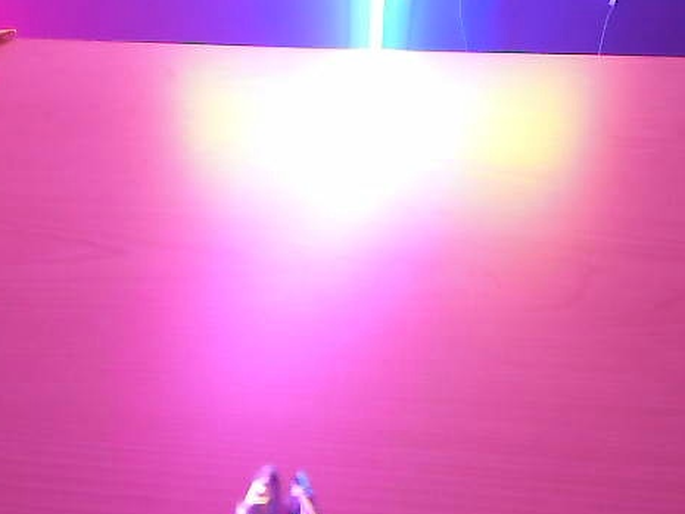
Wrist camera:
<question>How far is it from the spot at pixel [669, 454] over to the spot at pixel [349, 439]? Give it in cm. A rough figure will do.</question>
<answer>~13 cm</answer>
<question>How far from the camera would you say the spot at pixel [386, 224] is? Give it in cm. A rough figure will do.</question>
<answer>~41 cm</answer>
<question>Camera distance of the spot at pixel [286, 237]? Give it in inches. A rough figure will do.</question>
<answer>~16 in</answer>
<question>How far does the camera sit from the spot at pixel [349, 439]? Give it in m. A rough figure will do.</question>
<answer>~0.27 m</answer>
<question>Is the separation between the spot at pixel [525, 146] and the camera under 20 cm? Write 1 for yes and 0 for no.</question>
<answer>0</answer>
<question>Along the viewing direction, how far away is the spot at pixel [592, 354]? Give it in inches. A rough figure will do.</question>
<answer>~12 in</answer>
